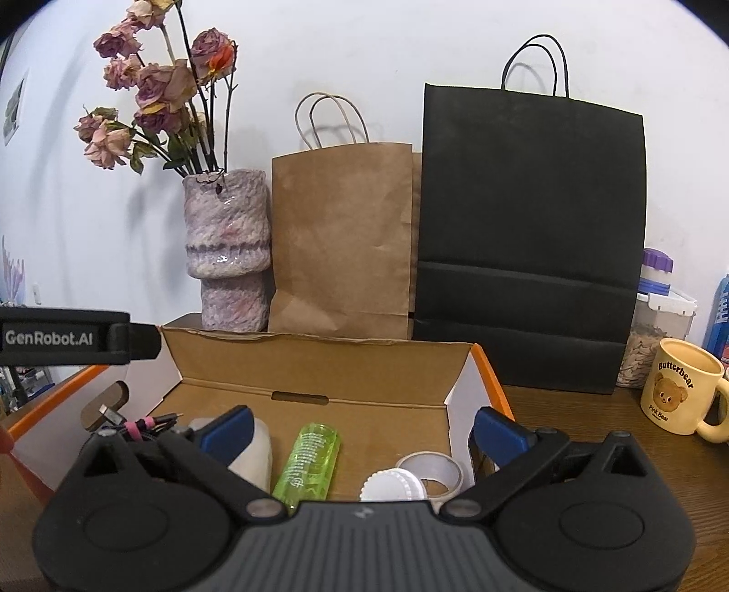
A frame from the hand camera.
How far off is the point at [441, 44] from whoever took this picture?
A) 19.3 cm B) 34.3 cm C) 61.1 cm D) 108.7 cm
B) 34.3 cm
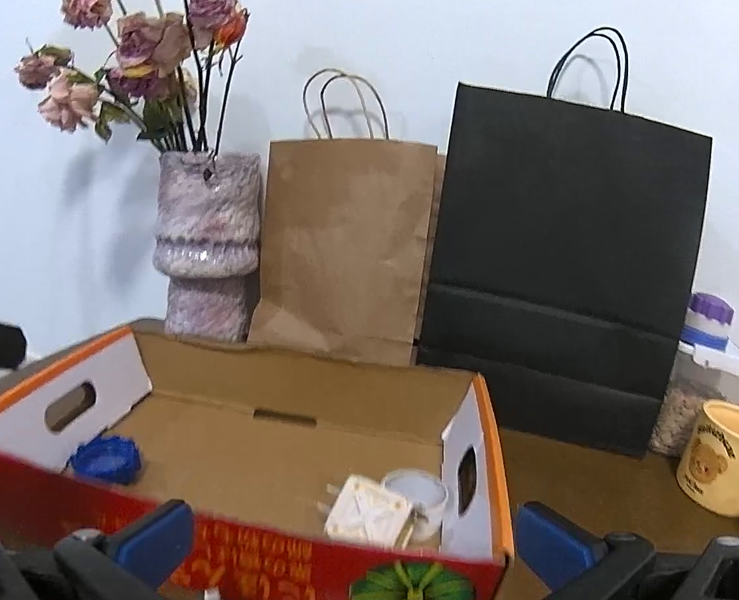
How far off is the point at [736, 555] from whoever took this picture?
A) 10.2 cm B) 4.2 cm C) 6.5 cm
C) 6.5 cm
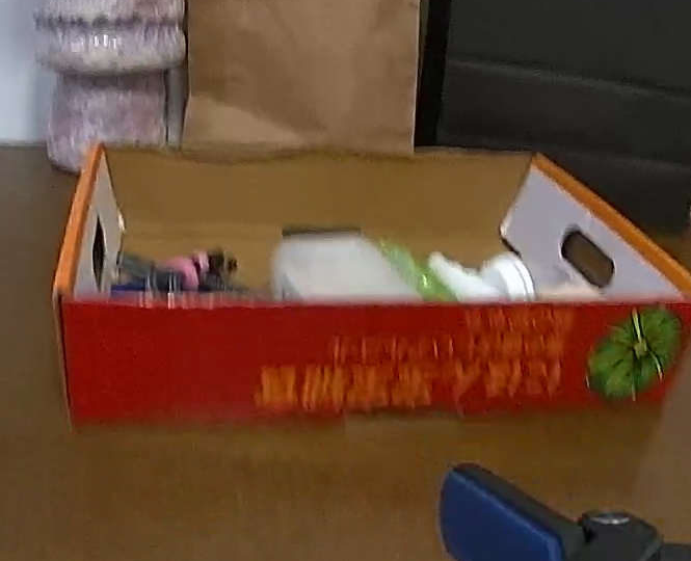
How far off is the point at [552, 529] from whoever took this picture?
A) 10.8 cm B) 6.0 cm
A) 10.8 cm
